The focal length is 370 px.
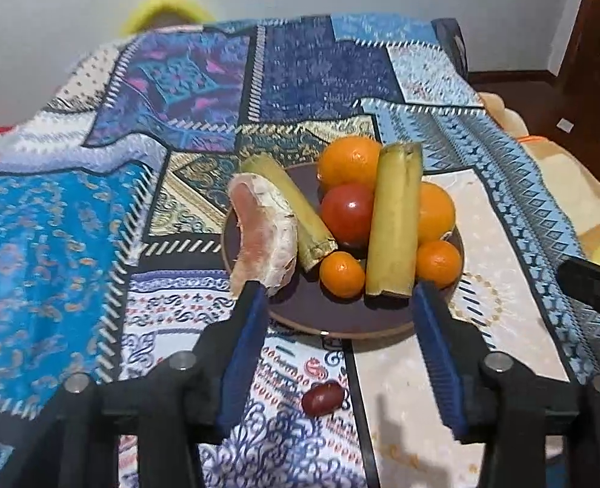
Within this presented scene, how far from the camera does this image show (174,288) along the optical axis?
271mm

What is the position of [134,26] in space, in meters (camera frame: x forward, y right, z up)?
(1.010, -0.584, 0.698)

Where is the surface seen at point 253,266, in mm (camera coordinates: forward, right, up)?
(244, -30, -15)

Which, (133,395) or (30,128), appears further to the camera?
(30,128)

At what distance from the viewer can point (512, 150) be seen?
378mm

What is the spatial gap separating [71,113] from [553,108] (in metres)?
2.096

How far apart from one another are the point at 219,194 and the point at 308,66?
265mm

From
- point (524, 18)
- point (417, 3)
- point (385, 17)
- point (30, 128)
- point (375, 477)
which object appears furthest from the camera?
point (524, 18)

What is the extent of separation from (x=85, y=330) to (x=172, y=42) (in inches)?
17.55

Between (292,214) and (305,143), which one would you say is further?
(305,143)

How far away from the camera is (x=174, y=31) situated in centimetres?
51.8

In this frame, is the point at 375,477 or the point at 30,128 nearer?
the point at 375,477

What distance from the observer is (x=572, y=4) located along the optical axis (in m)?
1.312

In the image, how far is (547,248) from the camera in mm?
296

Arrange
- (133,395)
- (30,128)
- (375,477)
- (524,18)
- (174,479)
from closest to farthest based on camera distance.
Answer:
(174,479), (133,395), (375,477), (30,128), (524,18)

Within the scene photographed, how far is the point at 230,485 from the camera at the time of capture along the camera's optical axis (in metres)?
0.188

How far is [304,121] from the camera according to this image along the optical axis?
0.425m

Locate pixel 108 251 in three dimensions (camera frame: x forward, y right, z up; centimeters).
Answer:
(28.1, -15.9, -1.0)

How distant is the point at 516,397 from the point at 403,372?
184 millimetres

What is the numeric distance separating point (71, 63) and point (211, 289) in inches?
49.61

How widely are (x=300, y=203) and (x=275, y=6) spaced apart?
1.176 m

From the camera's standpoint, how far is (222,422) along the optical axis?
0.244 feet

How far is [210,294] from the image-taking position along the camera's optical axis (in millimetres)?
270
